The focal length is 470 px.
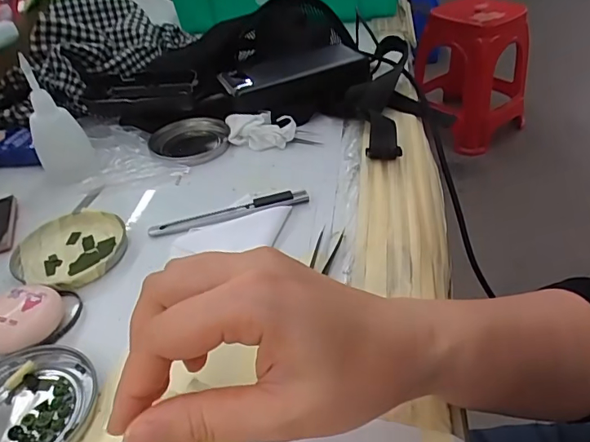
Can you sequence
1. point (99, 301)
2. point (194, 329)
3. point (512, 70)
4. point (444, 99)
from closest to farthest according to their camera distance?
point (194, 329)
point (99, 301)
point (512, 70)
point (444, 99)

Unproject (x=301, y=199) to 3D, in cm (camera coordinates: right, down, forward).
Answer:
(0.6, -1.8, 38.6)

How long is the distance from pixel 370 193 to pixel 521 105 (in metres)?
1.805

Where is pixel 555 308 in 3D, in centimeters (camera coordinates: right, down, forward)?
(15.7, 5.3, 27.8)

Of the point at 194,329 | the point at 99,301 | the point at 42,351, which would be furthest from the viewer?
the point at 99,301

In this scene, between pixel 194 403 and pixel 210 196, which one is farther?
pixel 210 196

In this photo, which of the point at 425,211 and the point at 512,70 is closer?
the point at 425,211

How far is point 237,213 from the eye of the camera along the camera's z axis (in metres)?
0.378

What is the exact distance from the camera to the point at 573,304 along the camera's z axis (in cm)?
28.1

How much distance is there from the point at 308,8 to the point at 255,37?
8.2 cm

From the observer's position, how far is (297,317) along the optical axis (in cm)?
17.5

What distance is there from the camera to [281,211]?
376 mm

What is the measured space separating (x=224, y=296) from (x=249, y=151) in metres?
0.302

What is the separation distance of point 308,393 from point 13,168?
15.97 inches

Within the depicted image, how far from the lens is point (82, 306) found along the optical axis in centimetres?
33.2

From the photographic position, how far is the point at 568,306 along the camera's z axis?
28.0cm

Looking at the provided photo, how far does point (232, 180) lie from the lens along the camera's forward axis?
1.403ft

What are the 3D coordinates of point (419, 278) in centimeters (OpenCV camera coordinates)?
(8.3, 3.8, 31.3)

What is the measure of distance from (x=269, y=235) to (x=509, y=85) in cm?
184.8

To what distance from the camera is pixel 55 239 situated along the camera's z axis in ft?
1.249

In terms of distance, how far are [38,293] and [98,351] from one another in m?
0.056

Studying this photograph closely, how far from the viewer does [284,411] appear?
0.572 feet

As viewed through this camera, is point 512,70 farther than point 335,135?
Yes
